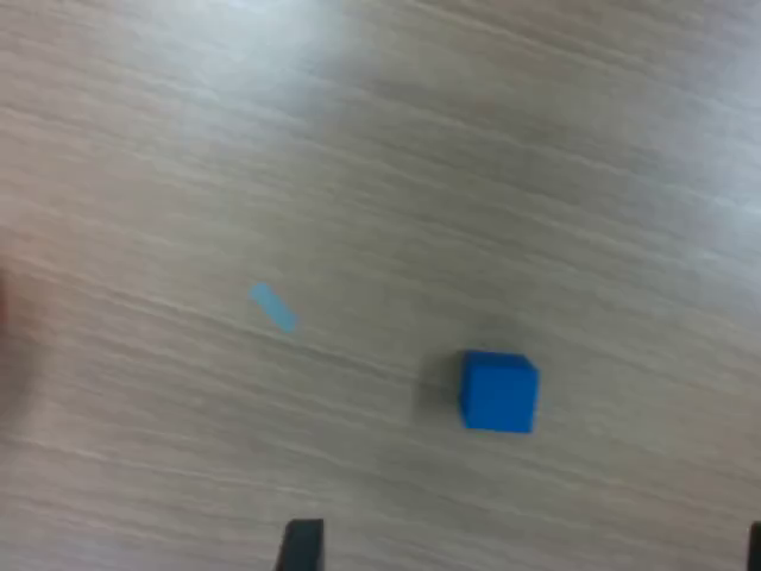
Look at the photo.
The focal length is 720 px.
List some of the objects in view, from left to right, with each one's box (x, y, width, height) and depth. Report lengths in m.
- light blue tape strip: [250, 283, 47, 49], 0.298 m
- blue cube: [460, 351, 79, 82], 0.277 m

